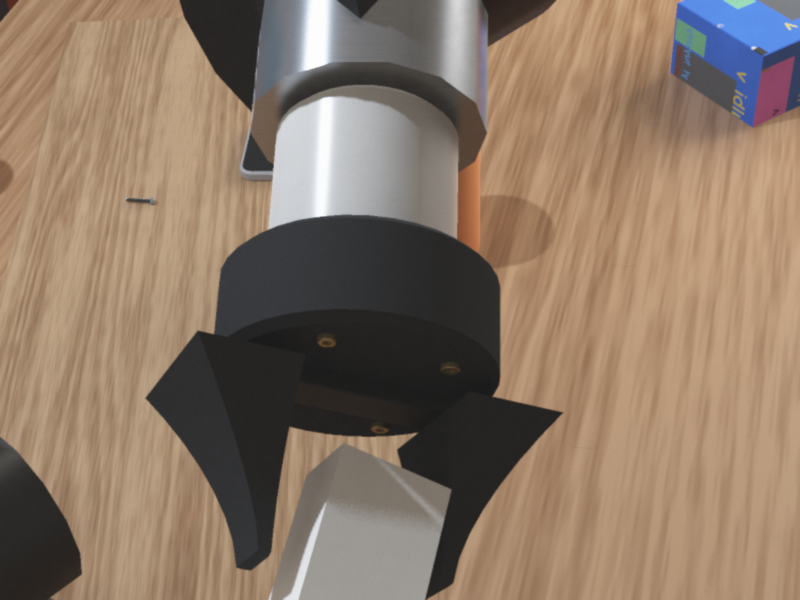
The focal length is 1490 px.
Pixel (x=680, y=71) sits 46.6in from the camera.
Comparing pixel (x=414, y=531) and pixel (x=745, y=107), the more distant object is pixel (x=745, y=107).
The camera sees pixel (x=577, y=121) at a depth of 45.3in.
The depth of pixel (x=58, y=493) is 34.7in.
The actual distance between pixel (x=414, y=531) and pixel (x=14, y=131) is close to 34.5in.
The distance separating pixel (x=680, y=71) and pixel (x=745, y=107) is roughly 2.9in.
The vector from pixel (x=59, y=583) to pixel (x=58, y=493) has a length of 7.9in.
